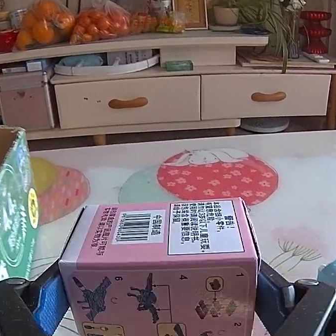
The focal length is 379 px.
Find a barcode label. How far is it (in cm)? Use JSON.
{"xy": [138, 228], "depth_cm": 12.2}
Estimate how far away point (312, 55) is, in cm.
139.8
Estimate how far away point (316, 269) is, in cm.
29.5
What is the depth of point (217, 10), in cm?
131.5
